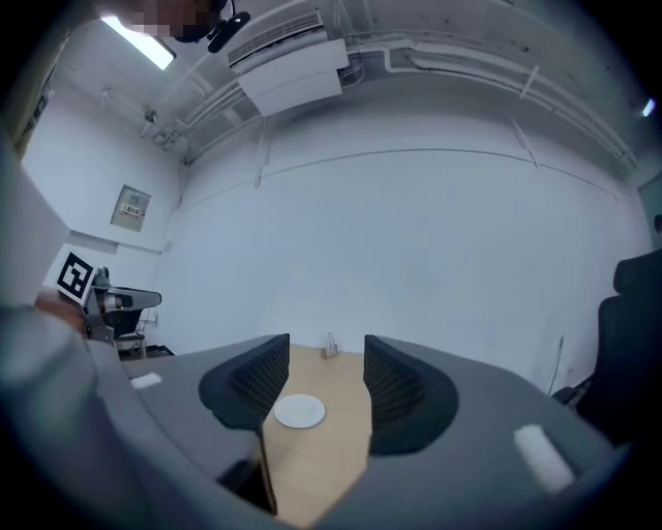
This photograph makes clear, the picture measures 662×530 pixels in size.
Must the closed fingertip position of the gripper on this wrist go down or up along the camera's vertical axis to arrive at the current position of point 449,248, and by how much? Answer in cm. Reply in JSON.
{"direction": "up", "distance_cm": 13.1}

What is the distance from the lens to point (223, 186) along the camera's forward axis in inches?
56.13

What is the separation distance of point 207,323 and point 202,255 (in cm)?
69.2

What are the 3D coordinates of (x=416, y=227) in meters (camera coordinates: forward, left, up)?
(0.852, -0.512, 0.210)

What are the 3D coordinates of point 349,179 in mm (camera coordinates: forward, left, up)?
(1026, -132, 585)

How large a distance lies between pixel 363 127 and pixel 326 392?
1.75 meters

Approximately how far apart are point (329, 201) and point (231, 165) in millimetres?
1406

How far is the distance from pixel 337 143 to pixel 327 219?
0.71 m

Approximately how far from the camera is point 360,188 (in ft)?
3.25

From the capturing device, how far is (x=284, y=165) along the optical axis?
1220mm

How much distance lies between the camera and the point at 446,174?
0.83 m

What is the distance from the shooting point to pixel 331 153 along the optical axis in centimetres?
110.8

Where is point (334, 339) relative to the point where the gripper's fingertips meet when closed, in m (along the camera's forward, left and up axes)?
(0.776, -0.032, -0.407)

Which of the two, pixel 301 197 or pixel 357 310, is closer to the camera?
pixel 357 310

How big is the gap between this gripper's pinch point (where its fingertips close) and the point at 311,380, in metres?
0.62

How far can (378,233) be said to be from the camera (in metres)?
0.91

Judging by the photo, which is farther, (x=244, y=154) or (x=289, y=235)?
(x=244, y=154)

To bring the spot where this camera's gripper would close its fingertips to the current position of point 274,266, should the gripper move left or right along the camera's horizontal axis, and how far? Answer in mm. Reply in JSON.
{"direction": "left", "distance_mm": 389}

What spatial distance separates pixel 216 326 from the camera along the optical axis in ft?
3.78

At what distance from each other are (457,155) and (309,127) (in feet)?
4.33

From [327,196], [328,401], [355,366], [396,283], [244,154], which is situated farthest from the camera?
[244,154]

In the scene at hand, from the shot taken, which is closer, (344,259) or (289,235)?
(344,259)

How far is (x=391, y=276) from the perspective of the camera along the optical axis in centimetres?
85.3

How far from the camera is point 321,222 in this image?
1.03 metres

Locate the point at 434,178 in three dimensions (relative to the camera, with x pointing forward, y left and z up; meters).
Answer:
(0.856, -0.697, 0.559)

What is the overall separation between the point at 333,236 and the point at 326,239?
2.01 inches

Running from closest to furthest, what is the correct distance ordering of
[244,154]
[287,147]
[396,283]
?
[396,283]
[287,147]
[244,154]
